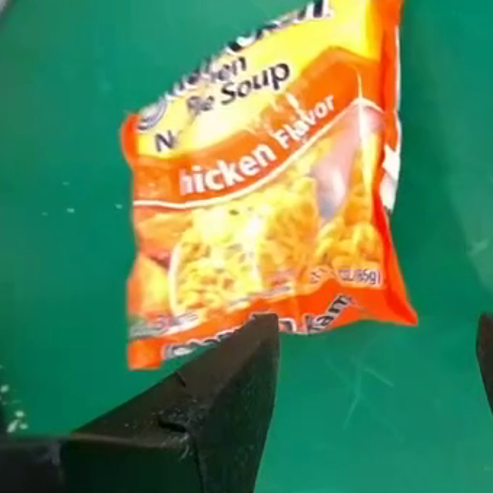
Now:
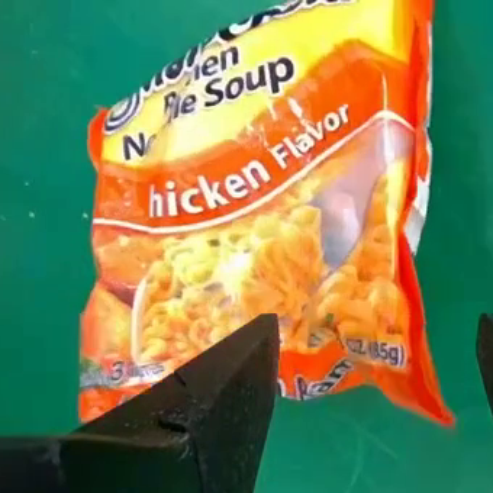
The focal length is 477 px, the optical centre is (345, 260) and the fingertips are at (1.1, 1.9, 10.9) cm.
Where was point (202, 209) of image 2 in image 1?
[223, 186]
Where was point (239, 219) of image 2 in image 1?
[253, 192]
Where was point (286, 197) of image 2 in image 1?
[288, 172]
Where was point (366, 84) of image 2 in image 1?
[345, 80]
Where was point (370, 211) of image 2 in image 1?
[351, 175]
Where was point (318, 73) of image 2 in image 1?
[308, 73]
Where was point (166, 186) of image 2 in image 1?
[193, 169]
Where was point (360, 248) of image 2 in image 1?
[346, 204]
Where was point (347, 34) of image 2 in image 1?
[329, 42]
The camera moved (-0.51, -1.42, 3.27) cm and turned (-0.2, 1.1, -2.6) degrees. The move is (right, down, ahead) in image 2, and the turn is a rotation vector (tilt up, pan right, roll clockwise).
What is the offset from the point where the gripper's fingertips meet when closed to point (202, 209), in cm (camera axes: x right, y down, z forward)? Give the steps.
In image 1: (223, 186)
Lens distortion: small
Corrected for the turn = (223, 186) rotated by (0.2, -1.1, 2.6) degrees = (217, 178)
Shift in y = 178 - 209 = -31 px
Pixels from centre = 178 - 260 = -82 px
Depth = (focal length · move down - pixels from centre · move ahead) / shift = (477 · (-1.42) - (-82) · 3.27) / (-31) = (-677.34 - (-268.14)) / (-31) = -409.2 / (-31) = 13.2 cm
Right of the camera = (x - centre x) · depth / focal length = (202 - 345) · 13.2 / 477 = -4.0 cm
Down from the camera = (y - centre y) · depth / focal length = (209 - 260) · 13.2 / 477 = -1.4 cm
From the fingertips = (right, down, depth) - fingertips = (-4.0, -1.4, 13.2) - (1.1, 1.9, 10.9) = (-5.1, -3.3, 2.3) cm
Would the fingertips close on that exact spot? no
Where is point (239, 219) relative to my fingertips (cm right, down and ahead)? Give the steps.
In image 1: (253, 192)
Lens distortion: small
Corrected for the turn = (253, 192) rotated by (0.2, -1.1, 2.6) degrees = (247, 186)
Shift in y = 186 - 219 = -33 px
Pixels from centre = 186 - 260 = -74 px
Depth = (focal length · move down - pixels from centre · move ahead) / shift = (477 · (-1.42) - (-74) · 3.27) / (-33) = (-677.34 - (-241.98)) / (-33) = -435.36 / (-33) = 13.2 cm
Right of the camera = (x - centre x) · depth / focal length = (239 - 345) · 13.2 / 477 = -2.9 cm
Down from the camera = (y - centre y) · depth / focal length = (219 - 260) · 13.2 / 477 = -1.1 cm
From the fingertips = (right, down, depth) - fingertips = (-2.9, -1.1, 13.2) - (1.1, 1.9, 10.9) = (-4.0, -3.0, 2.3) cm
Would the fingertips close on that exact spot? no
